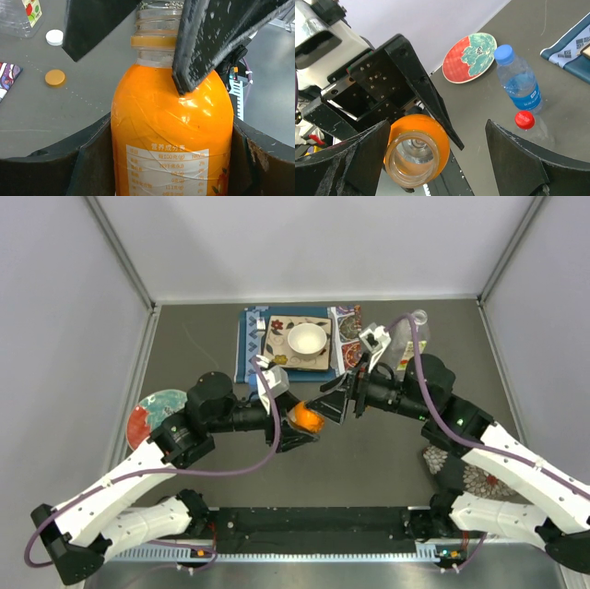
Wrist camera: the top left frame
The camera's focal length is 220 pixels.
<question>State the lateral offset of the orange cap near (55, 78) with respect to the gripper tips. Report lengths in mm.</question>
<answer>242 millimetres to the left</answer>
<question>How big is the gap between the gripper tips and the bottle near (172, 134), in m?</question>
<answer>0.064 metres</answer>
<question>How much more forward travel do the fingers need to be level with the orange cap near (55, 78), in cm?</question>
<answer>21.7 centimetres</answer>
